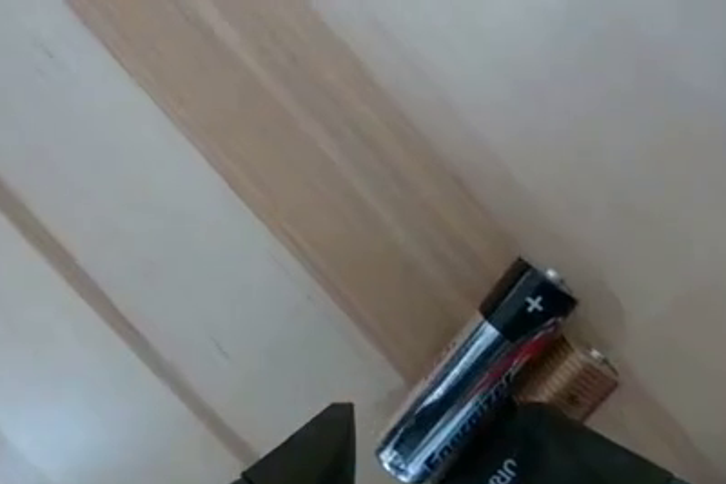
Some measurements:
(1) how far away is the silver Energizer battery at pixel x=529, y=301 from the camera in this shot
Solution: 10 cm
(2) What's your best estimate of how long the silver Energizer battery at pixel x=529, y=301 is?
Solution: 5 cm
